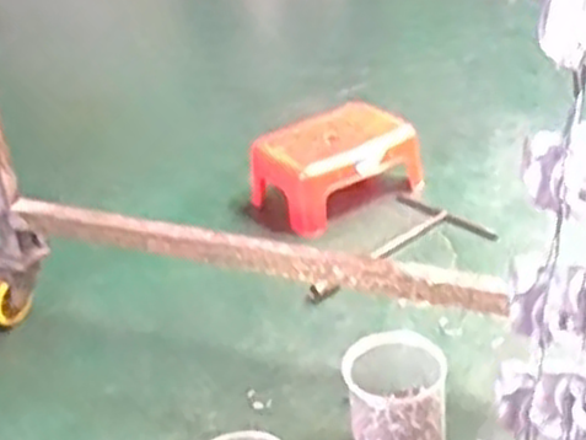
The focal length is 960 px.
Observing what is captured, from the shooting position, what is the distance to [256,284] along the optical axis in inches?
53.28

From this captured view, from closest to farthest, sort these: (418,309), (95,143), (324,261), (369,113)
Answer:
(324,261), (418,309), (369,113), (95,143)

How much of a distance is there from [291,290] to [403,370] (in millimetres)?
254

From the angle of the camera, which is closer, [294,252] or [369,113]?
[294,252]

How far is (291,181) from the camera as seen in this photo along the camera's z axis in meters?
1.513

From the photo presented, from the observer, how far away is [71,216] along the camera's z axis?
129.9 cm

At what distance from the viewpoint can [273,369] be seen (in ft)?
3.937

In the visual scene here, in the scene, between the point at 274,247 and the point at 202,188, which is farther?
the point at 202,188

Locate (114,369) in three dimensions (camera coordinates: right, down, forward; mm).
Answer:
(-226, 190, 1232)

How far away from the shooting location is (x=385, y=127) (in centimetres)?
153.7

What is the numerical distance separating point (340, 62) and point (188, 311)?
989 millimetres

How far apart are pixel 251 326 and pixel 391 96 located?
85.5 centimetres

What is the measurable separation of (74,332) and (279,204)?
41.4 centimetres

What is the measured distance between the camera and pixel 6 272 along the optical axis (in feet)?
4.416

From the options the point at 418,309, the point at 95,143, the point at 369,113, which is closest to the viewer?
the point at 418,309

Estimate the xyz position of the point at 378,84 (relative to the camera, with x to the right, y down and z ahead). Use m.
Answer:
(0.184, -0.290, 2.063)

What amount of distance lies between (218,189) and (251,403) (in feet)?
1.950

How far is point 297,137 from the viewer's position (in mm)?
1559

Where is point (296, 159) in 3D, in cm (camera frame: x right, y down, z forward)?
(0.6, -9.7, 155.0)

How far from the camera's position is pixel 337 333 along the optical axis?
1291 mm

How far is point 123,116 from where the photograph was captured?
1810 mm

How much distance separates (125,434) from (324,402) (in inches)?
9.31

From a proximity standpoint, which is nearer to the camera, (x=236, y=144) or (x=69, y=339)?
(x=69, y=339)
